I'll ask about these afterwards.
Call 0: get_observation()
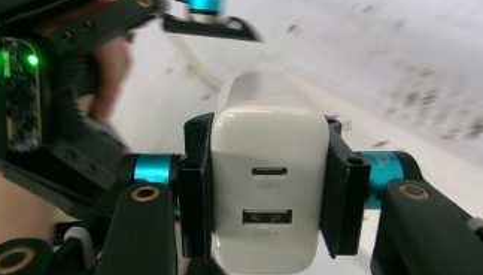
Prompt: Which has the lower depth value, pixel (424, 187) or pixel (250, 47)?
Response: Pixel (424, 187).

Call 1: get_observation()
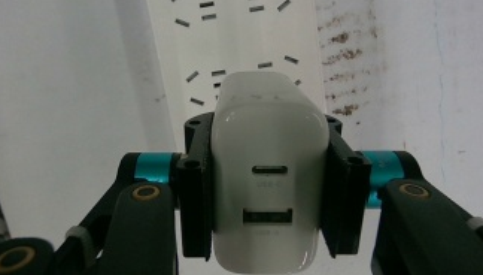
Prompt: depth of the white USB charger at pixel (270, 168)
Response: 8.5 cm.

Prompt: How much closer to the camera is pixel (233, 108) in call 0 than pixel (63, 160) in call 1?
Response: 12.8 cm.

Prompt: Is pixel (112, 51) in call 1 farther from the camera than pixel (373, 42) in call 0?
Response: No.

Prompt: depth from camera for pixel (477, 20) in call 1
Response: 20.3 cm.

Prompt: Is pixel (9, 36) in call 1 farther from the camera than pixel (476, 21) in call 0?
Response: No.

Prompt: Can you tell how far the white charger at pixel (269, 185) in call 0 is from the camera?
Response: 8.8 cm.

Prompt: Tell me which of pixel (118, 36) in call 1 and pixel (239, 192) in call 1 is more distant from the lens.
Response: Pixel (118, 36) in call 1.

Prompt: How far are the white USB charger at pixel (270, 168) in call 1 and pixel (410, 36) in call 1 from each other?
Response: 16.8 cm.

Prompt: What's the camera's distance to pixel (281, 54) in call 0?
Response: 33.1 cm.

